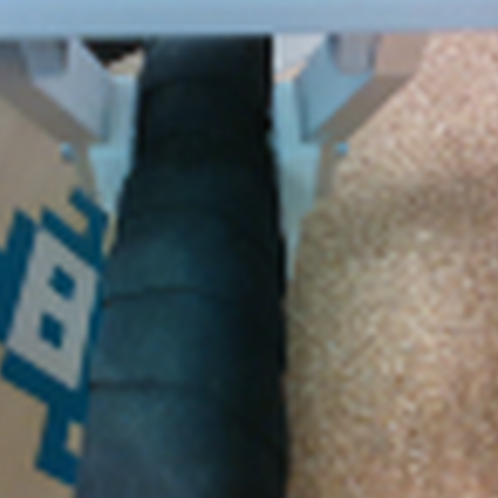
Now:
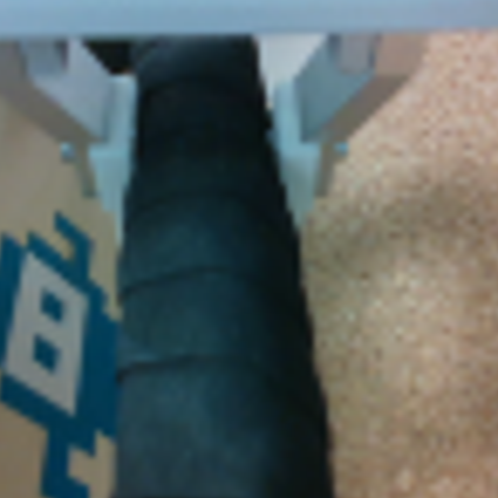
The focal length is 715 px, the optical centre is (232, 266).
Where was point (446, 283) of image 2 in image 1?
out of view
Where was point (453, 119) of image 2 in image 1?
out of view
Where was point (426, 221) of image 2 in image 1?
out of view
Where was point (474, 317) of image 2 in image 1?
out of view
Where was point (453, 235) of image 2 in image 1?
out of view
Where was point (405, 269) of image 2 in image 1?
out of view
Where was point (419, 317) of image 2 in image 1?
out of view
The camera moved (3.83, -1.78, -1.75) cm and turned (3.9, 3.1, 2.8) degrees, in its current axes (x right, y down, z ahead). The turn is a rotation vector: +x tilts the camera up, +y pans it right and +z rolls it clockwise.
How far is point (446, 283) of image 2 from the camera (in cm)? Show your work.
In image 1: out of view, so can't triangulate
Depth ≈ 26.4 cm
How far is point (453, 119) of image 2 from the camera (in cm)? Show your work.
In image 1: out of view, so can't triangulate
Depth ≈ 30.6 cm
